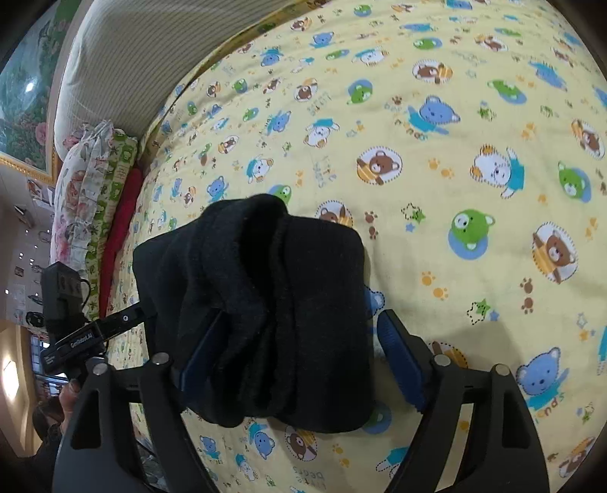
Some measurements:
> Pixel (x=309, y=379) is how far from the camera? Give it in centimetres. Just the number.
9.5
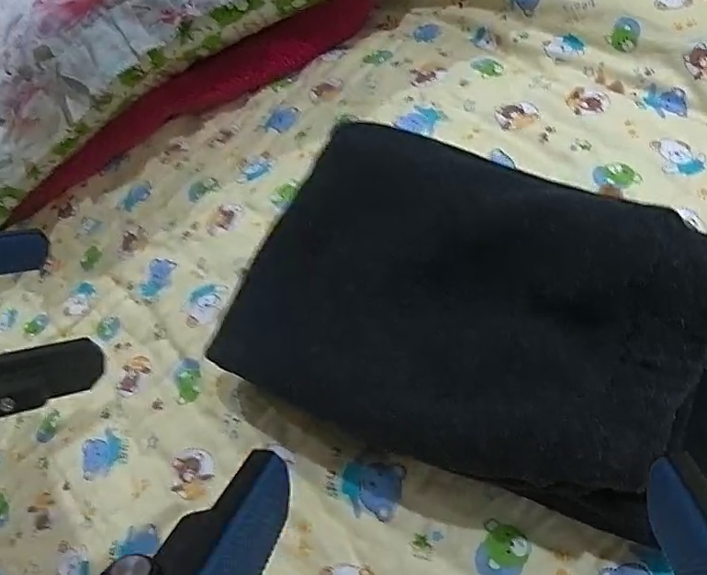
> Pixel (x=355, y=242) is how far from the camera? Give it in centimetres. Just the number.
26.2
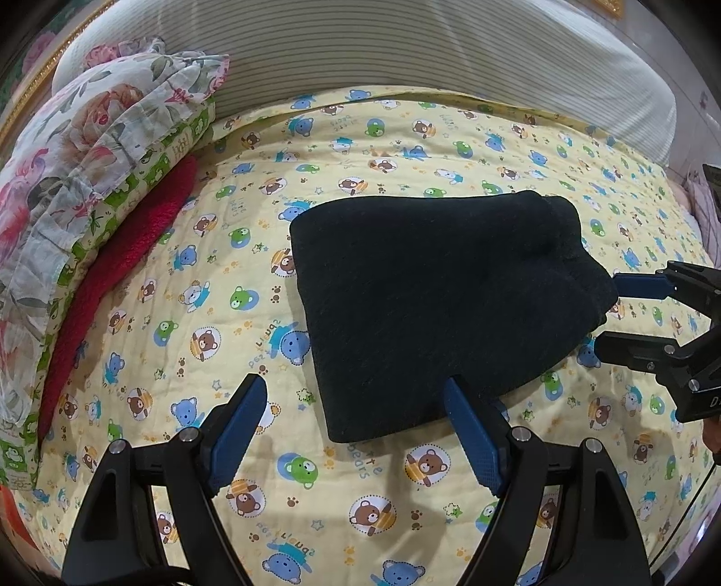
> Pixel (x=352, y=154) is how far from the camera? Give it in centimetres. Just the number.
31.9
